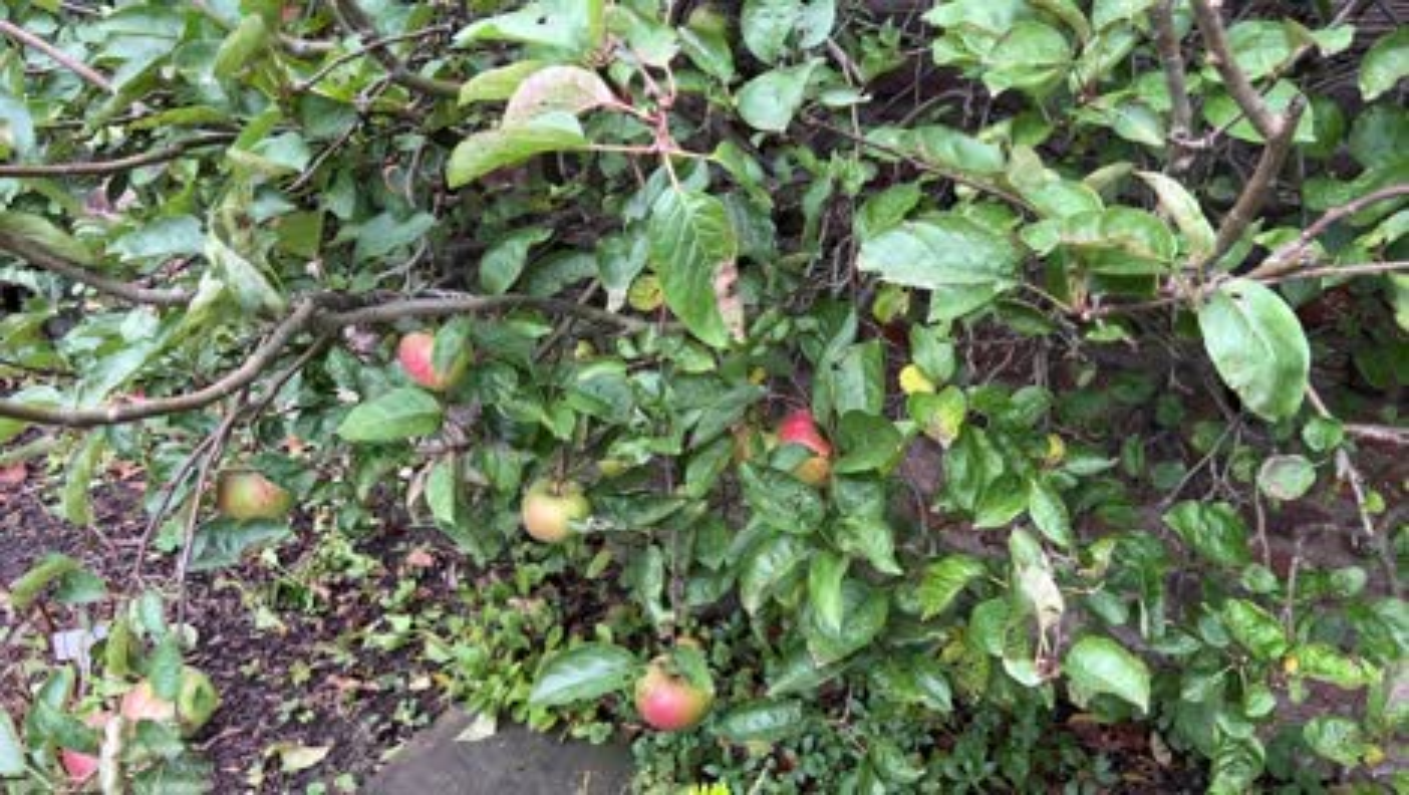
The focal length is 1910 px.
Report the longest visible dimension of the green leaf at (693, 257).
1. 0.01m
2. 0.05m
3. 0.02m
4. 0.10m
4
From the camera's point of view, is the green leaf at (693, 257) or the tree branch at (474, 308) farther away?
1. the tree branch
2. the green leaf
1
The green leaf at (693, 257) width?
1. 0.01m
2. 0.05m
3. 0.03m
2
